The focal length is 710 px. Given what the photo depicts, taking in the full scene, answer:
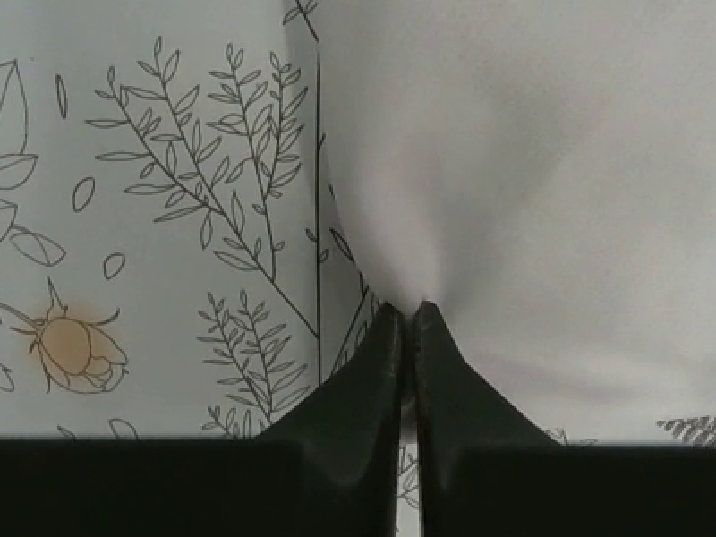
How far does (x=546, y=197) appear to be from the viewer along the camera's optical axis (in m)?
0.143

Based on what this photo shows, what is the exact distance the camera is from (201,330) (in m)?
0.152

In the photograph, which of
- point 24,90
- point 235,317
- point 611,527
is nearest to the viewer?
point 611,527

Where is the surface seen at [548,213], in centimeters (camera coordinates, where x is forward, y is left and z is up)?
(14.4, -4.0, 1.1)

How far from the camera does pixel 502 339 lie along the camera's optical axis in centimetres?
15.4

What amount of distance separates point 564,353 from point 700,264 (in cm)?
3.6

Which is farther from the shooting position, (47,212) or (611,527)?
(47,212)

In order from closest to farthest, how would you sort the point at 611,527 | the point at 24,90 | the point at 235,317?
the point at 611,527 → the point at 24,90 → the point at 235,317

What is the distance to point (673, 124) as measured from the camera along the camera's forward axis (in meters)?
0.137

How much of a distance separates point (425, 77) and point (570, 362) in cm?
7.2

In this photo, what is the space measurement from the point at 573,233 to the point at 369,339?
53mm

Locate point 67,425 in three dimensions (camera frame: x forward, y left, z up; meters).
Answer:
(0.159, 0.062, -0.034)

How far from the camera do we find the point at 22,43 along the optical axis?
0.128m

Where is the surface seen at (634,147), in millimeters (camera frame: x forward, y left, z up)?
(139, -57, 25)

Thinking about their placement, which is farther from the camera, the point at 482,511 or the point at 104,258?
the point at 104,258

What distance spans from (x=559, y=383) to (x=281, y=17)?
0.099 meters

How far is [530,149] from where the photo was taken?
0.457 feet

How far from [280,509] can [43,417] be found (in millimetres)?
139

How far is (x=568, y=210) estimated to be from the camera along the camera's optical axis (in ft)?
0.470

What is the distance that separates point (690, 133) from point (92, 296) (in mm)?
127

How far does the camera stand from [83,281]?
5.76 inches

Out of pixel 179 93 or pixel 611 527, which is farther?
pixel 179 93

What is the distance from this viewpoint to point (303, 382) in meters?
0.159
